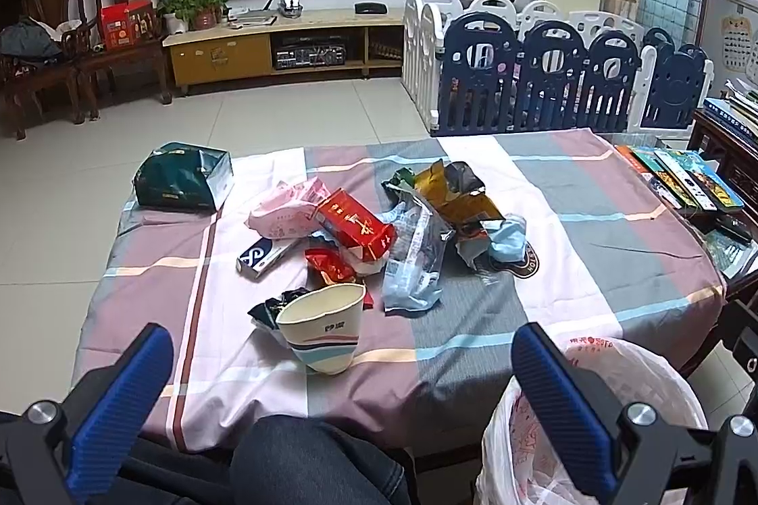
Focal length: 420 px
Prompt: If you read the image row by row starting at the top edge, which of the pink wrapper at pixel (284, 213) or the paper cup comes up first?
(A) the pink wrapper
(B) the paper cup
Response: (A) the pink wrapper

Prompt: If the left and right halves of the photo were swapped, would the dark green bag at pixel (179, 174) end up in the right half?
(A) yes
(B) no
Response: (A) yes

